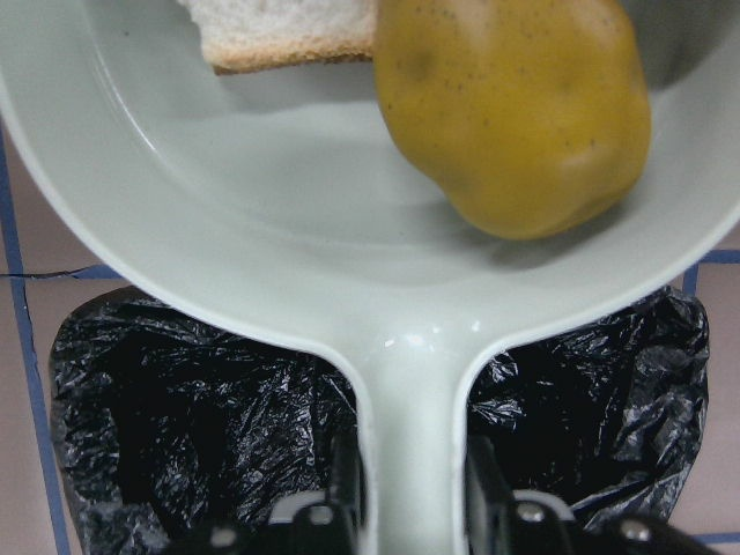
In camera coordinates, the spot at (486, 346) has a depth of 143 mm.
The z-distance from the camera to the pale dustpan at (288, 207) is 191 mm.
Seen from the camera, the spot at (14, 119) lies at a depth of 133 mm.
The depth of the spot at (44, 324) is 381 mm.
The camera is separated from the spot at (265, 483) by 313 mm.
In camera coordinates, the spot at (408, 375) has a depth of 146 mm.
